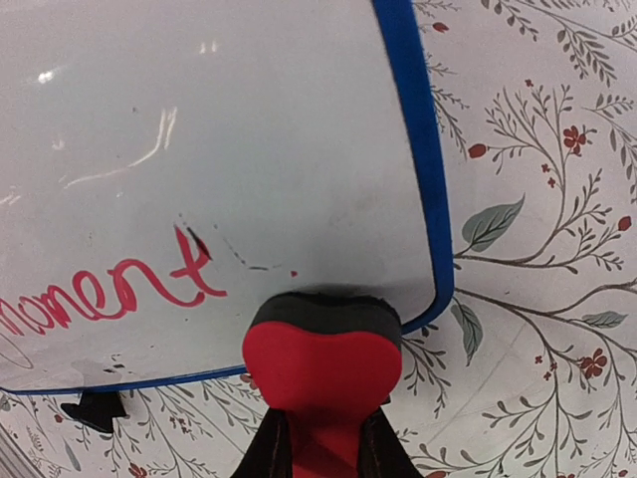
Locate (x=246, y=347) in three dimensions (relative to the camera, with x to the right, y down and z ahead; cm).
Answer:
(-1.7, 2.6, 7.6)

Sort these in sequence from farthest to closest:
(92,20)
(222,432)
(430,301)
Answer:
(222,432) > (430,301) > (92,20)

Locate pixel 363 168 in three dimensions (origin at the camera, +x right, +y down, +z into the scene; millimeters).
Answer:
(8, -13, 63)

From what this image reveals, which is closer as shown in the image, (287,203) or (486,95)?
(287,203)

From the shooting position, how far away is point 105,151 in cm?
5.5

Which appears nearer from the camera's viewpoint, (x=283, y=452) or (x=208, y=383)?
(x=283, y=452)

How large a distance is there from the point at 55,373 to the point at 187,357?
9.3cm

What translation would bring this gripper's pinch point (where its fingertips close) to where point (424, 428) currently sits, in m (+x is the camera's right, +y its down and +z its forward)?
(0.046, 0.034, 0.038)

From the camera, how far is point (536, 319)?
0.405 feet

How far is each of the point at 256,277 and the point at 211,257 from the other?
0.01 m

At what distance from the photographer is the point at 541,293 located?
123 millimetres

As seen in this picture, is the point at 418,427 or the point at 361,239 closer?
the point at 361,239

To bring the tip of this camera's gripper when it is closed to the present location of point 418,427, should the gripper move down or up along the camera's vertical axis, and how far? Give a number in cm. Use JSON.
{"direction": "down", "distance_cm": 3.3}

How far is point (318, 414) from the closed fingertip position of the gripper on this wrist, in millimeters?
17

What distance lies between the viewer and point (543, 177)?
123 millimetres

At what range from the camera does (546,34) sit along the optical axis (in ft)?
0.39

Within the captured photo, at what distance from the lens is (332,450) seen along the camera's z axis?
0.08 m

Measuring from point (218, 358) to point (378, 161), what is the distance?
90mm

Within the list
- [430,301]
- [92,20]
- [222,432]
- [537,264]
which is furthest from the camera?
[222,432]

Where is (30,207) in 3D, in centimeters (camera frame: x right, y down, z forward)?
(-6.9, -0.7, 6.0)

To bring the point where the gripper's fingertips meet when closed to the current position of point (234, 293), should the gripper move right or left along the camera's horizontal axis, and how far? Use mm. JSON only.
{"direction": "left", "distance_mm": 24}

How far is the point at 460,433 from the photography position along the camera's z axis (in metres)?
0.13

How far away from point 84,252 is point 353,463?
0.09 m

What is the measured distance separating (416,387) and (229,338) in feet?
0.27

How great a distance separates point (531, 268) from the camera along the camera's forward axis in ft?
0.41

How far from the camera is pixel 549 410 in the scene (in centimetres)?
12.1

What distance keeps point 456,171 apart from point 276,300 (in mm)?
91
